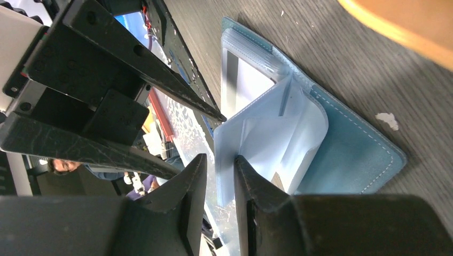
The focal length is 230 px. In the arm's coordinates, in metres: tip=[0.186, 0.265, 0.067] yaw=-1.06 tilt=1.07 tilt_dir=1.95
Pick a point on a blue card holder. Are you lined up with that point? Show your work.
Blue card holder: pixel (359, 160)
Spot straight below the gripper: (291, 127)
Offset right in the picture ≈ 0.053 m
Offset up in the picture ≈ 0.023 m, after correcting for the viewing angle (in raw pixels, the point is below the landing spot)
Picture right, in the arm's axes = (cos(yaw), sin(yaw)) = (cos(-1.06), sin(-1.06)) = (0.489, -0.872)
Picture up, in the arm's axes = (-sin(yaw), cos(yaw)) = (0.872, 0.489)
Move = offset right × picture right + offset up × picture up = 0.053 × (0.489, -0.872) + 0.023 × (0.872, 0.489) = (0.046, -0.035) m
Goal = tip + move = (0.186, 0.265) + (0.046, -0.035) = (0.232, 0.230) m
Distance to move = √(0.046² + (-0.035)²) = 0.058 m
Lined up (within 0.02 m)? 0.058 ≥ 0.02, so no
